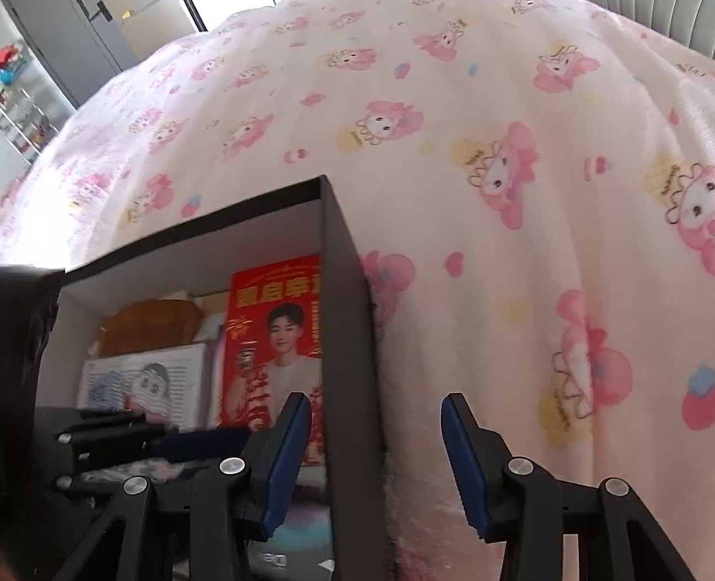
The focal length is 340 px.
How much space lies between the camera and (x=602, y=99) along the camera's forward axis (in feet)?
0.656

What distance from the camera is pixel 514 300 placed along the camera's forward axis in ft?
0.668

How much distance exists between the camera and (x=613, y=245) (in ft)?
0.561

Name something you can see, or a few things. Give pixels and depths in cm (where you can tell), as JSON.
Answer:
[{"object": "shelf", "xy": [21, 117]}, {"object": "pink cartoon-print blanket", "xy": [546, 211], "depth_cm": 20.7}, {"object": "grey padded headboard", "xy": [712, 6]}, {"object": "grey door", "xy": [76, 29]}]

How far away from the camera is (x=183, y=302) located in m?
0.265

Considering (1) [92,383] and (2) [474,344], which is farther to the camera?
(1) [92,383]

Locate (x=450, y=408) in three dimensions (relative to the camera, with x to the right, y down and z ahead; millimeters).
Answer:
(29, 37, 100)

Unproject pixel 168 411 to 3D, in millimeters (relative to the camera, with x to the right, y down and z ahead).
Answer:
(-138, 84, 207)

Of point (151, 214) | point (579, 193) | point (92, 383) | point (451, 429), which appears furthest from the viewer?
point (151, 214)

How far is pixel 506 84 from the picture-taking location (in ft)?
0.874

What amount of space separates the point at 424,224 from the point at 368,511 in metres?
0.201

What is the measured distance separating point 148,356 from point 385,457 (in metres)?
0.198

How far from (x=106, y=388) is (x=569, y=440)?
0.354m

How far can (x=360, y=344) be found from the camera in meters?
0.191

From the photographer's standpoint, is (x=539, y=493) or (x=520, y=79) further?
(x=520, y=79)

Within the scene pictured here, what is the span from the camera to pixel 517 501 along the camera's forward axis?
6.3 centimetres

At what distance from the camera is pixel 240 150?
0.378 metres

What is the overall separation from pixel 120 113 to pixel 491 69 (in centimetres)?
81.5
